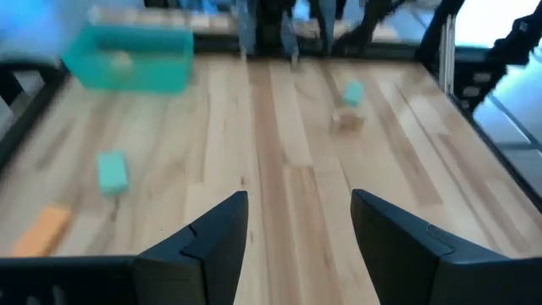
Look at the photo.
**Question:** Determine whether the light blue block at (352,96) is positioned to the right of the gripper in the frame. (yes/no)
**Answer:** yes

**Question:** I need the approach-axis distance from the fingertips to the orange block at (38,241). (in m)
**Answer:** 0.124 meters

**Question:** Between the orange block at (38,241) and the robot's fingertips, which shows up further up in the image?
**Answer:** the robot's fingertips

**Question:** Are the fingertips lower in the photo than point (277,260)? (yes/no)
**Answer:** no

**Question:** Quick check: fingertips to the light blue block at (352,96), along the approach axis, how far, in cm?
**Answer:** 41.7 centimeters

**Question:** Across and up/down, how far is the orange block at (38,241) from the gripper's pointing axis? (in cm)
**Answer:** left 24.2 centimeters, down 11.5 centimeters

